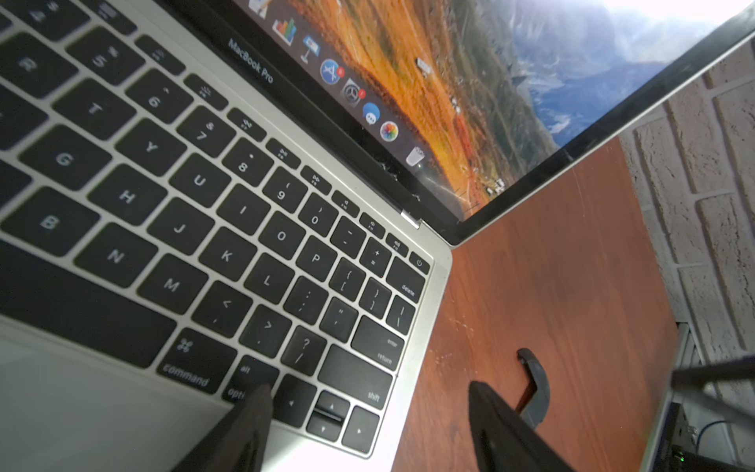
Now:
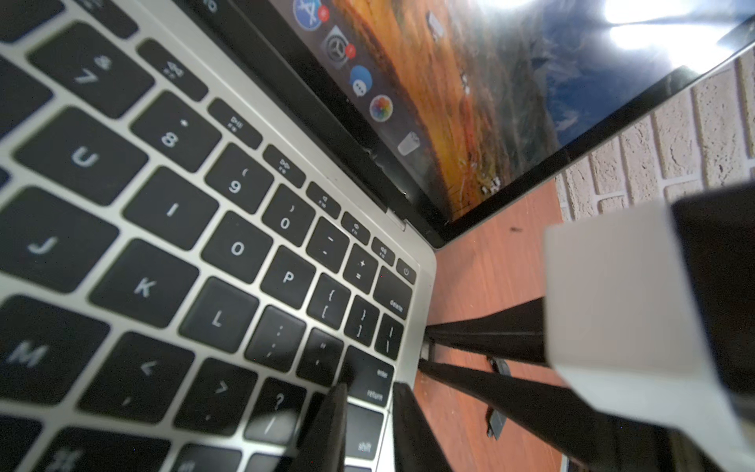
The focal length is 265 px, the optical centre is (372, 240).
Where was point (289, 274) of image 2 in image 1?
[316, 256]
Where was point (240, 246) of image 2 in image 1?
[283, 234]
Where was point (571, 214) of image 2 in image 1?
[659, 219]
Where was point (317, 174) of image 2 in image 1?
[341, 184]
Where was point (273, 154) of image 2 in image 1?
[308, 172]
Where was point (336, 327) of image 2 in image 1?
[352, 299]
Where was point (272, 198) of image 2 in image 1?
[306, 202]
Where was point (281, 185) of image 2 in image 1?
[313, 193]
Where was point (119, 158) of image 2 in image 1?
[216, 180]
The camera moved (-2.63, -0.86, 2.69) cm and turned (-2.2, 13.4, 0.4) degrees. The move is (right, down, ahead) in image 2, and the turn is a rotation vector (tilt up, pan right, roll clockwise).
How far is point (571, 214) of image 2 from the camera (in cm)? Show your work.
Match in image 1: (659, 219)
Lens distortion: small
Without the rotation = (659, 219) rotated by (2.2, -13.4, -0.4) degrees = (550, 212)
Shift in x = 550 - 571 = -21 px
Pixels from centre = 550 - 372 = 178 px
Depth = (focal length * move right - pixels from centre * move ahead) / shift = (265 * (-2.63) - 178 * 2.69) / (-21) = (-696.95 - 478.82) / (-21) = -1175.77 / (-21) = 56.0 cm
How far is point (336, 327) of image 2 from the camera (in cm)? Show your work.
Match in image 1: (352, 299)
Lens distortion: small
Without the rotation = (352, 299) rotated by (2.2, -13.4, -0.4) degrees = (288, 291)
Shift in x = 288 - 336 = -48 px
Pixels from centre = 288 - 372 = -84 px
Depth = (focal length * move right - pixels from centre * move ahead) / shift = (265 * (-2.63) - (-84) * 2.69) / (-48) = (-696.95 - (-225.96)) / (-48) = -470.99 / (-48) = 9.8 cm
